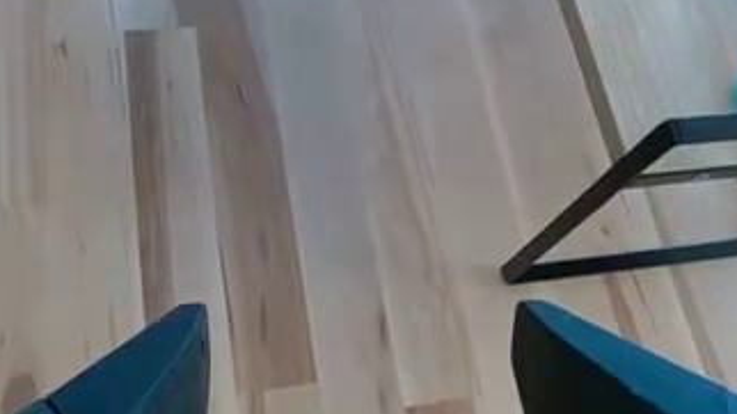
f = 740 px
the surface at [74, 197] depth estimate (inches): 15.9
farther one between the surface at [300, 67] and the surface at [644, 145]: surface at [300, 67]
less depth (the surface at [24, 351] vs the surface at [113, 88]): surface at [24, 351]
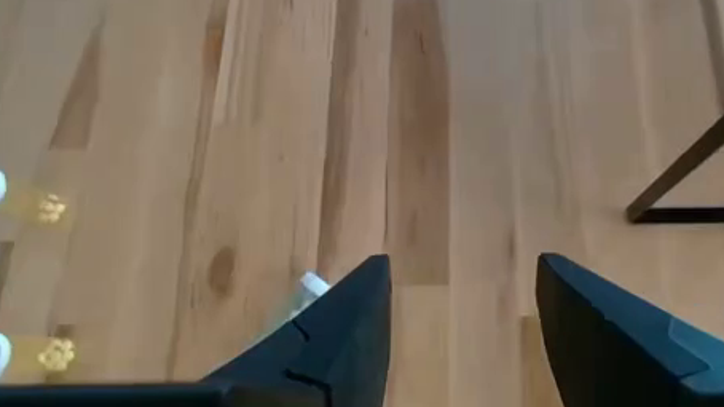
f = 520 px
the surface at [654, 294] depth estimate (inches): 12.0
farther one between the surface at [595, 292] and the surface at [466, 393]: surface at [466, 393]
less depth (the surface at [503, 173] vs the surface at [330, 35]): surface at [503, 173]
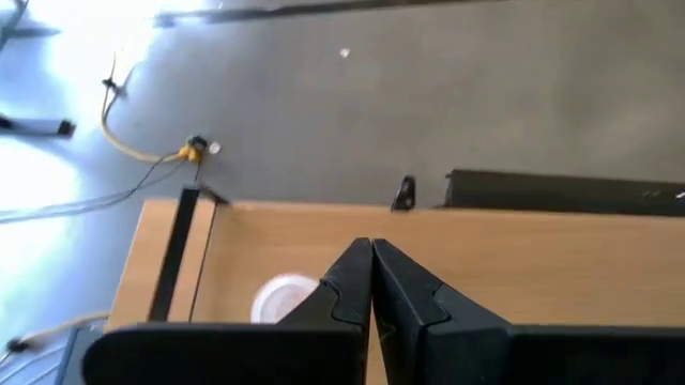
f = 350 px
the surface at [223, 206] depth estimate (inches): 8.8
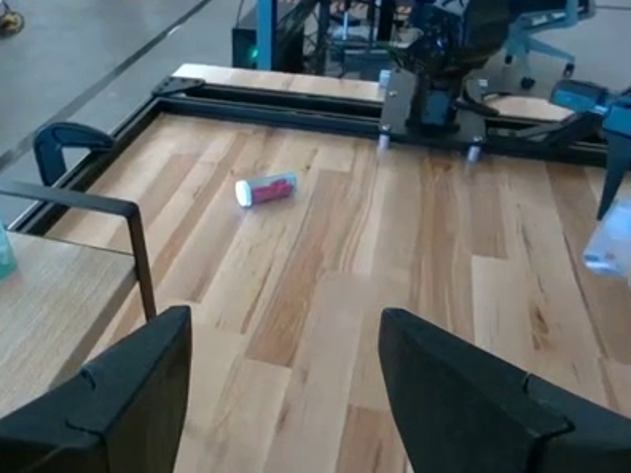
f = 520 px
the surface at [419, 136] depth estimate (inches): 25.4
